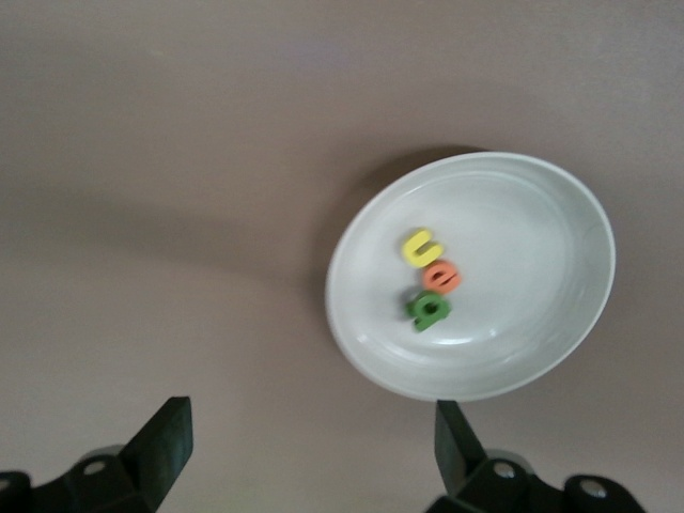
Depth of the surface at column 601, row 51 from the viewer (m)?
0.244 metres.

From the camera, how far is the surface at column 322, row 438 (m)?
0.384 metres.

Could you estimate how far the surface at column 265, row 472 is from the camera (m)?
0.404 metres.

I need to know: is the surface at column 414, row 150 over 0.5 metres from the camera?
No.

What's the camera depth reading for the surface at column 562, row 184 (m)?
0.261 metres.

